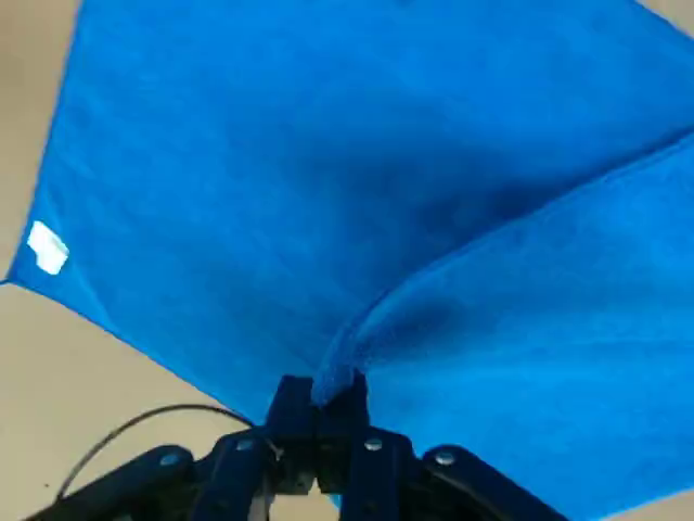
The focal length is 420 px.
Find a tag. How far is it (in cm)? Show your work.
Location: (46, 248)
Edge pixels: (30, 233), (62, 265)
Size in pixels = √((62 − 30)² + (265 − 233)²) = 45 px
Real size ≈ 3.1 cm
Depth = focal length × real size ÷ size in pixels = 420 × 3.1 ÷ 45 = 28.9 cm
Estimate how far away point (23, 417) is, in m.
0.387
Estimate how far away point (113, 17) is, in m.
0.227
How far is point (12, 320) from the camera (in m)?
0.339
